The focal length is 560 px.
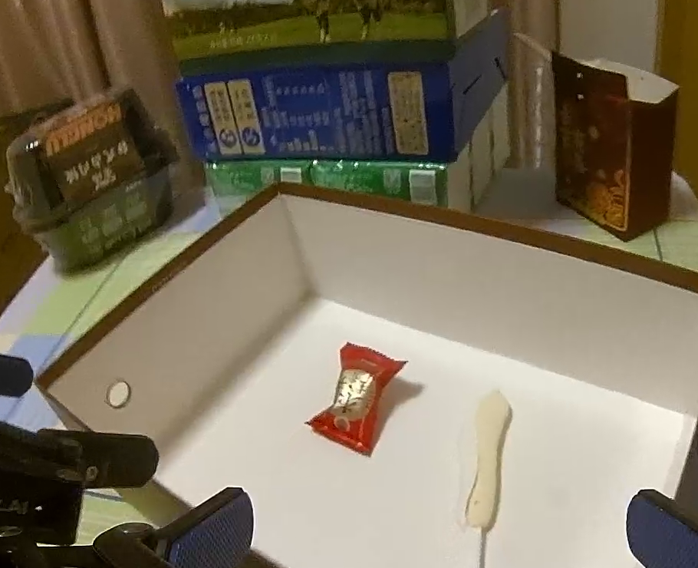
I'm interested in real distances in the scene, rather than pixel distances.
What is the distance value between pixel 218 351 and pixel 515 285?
0.786 feet

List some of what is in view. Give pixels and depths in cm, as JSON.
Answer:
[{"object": "red candy packet", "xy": [356, 399], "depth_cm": 40.3}, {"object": "dark wrapped package", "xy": [90, 179], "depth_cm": 62.8}, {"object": "dark red paper bag", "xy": [611, 148], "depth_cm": 49.2}]

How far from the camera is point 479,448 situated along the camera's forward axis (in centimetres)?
37.5

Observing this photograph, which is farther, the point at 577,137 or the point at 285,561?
the point at 577,137

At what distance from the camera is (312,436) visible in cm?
41.6

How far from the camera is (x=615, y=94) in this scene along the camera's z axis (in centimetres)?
45.6

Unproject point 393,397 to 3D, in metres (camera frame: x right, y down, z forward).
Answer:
(0.033, 0.086, 0.429)

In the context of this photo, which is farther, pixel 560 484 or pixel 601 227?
pixel 601 227

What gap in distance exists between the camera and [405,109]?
49.3 centimetres

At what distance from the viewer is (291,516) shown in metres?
0.37

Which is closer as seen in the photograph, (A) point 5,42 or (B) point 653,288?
(B) point 653,288

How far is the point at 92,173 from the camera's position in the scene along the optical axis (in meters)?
0.63

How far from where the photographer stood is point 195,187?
784 millimetres

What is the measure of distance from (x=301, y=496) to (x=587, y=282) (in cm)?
24.2

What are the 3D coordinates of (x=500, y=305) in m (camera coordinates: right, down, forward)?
(0.111, 0.015, 0.411)

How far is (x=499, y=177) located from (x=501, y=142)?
5.3 centimetres

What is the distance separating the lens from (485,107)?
592 millimetres

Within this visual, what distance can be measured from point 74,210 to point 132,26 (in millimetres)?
1125
